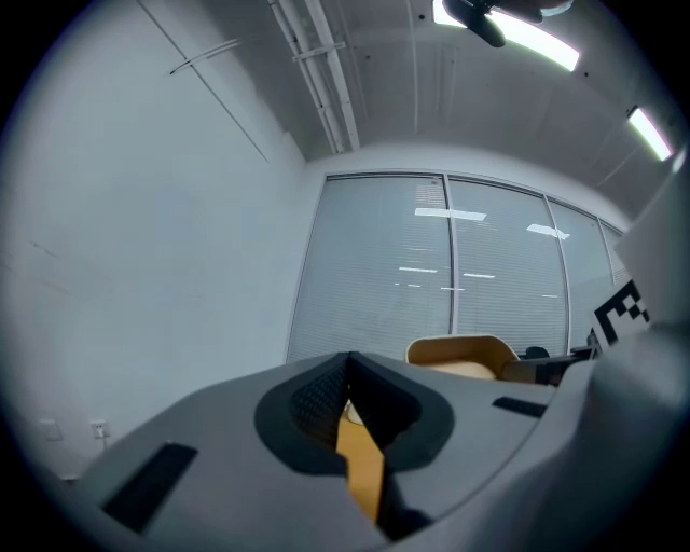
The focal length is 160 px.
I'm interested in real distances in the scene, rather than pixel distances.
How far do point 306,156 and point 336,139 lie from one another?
1.250ft

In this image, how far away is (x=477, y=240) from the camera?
37.97 inches

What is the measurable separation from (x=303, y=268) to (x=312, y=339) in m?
0.503

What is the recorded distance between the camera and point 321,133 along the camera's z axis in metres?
1.593

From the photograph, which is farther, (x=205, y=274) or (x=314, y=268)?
(x=314, y=268)

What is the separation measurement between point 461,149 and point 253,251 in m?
2.083

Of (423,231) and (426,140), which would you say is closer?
(423,231)

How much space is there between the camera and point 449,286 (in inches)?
37.32

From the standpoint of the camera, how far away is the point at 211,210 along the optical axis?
667 mm

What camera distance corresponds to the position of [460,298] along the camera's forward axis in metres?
0.906

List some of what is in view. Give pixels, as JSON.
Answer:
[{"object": "container", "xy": [458, 350]}]

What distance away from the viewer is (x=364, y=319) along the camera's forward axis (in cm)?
100.8

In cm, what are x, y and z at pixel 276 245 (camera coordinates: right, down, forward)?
(-53.5, -23.9, 118.1)

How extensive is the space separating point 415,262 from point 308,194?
3.471 feet

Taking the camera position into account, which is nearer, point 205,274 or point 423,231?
point 205,274

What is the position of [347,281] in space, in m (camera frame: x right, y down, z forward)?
(0.010, 0.038, 1.092)

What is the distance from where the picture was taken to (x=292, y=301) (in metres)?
1.105

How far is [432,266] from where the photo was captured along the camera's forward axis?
3.283 feet
